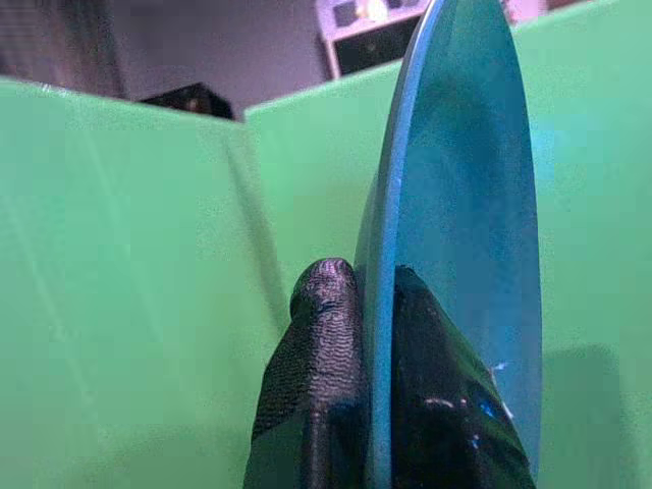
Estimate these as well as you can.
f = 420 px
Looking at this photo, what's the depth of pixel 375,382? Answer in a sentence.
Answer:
Pixel 375,382 has a depth from the camera of 6.3 cm.
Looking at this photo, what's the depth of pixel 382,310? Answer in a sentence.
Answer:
Pixel 382,310 has a depth from the camera of 6.8 cm.
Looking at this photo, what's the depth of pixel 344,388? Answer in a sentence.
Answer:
Pixel 344,388 has a depth from the camera of 6.1 cm.
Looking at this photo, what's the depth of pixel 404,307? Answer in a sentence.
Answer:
Pixel 404,307 has a depth from the camera of 7.2 cm.
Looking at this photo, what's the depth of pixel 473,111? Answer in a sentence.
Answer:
Pixel 473,111 has a depth from the camera of 16.5 cm.
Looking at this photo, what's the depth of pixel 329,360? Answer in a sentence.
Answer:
Pixel 329,360 has a depth from the camera of 6.4 cm.
